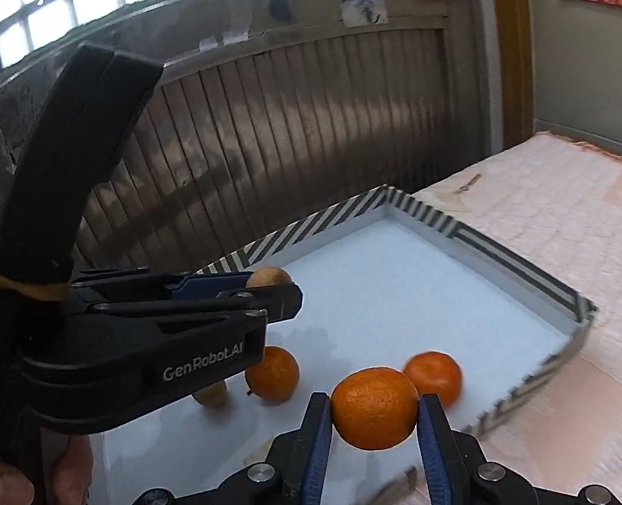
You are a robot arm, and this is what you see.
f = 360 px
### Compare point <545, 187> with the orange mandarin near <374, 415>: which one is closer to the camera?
The orange mandarin near <374, 415>.

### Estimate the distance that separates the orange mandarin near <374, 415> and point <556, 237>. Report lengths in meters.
Around 0.268 meters.

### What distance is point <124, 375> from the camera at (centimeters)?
Around 7.5 centimeters.

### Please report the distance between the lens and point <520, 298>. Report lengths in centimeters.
Around 21.3 centimeters.

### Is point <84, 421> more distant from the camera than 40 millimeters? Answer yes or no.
Yes.

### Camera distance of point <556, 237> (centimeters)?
Around 26.7 centimeters.

